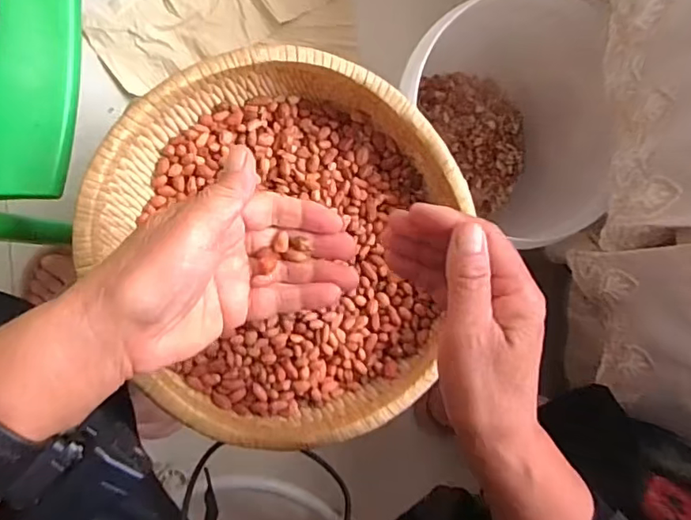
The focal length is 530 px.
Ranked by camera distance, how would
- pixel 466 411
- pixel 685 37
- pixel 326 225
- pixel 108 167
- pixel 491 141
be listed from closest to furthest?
pixel 466 411 → pixel 326 225 → pixel 108 167 → pixel 685 37 → pixel 491 141

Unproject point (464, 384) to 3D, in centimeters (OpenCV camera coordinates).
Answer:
(6.0, 6.3, 27.2)

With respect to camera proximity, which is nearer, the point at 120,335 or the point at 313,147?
the point at 120,335

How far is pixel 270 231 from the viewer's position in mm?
309

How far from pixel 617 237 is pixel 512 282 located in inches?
10.60

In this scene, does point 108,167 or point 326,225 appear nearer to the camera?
point 326,225

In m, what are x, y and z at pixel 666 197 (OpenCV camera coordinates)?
(0.268, -0.052, 0.449)

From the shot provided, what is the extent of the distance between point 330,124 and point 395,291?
5.97 inches

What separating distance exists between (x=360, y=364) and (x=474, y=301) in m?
0.20

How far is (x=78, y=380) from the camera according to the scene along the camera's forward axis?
0.787 feet

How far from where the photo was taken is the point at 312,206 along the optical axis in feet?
1.01

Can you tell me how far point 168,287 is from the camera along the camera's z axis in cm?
24.1

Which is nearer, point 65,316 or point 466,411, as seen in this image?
point 65,316

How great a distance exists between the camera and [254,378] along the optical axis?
438mm

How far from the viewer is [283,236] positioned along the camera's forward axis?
0.31 metres

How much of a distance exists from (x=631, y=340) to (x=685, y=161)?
17.2 centimetres

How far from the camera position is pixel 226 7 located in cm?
66.3

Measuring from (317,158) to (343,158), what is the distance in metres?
0.02

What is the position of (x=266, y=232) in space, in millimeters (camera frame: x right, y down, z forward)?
(-45, -16, 308)

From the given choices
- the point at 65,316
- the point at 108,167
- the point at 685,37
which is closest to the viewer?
the point at 65,316

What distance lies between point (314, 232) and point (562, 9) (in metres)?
0.48

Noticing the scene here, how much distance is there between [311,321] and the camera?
0.45 meters

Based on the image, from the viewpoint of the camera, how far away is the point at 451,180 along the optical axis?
0.41m
